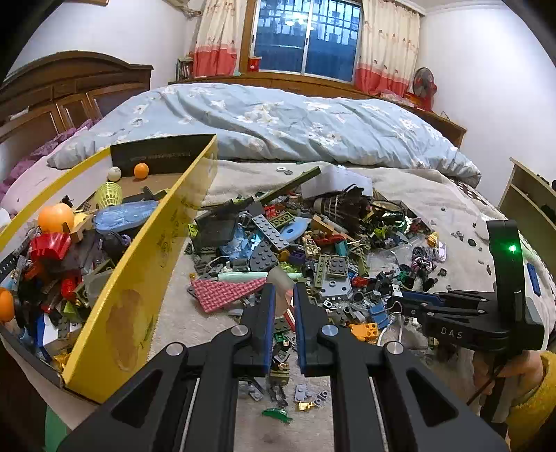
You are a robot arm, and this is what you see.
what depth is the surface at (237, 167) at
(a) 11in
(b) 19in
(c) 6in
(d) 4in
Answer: (b)
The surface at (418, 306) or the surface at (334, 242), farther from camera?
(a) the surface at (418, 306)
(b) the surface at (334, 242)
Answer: (b)
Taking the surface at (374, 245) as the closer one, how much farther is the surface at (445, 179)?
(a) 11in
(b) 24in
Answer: (a)
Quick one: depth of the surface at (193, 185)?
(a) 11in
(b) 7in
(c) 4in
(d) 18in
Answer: (a)
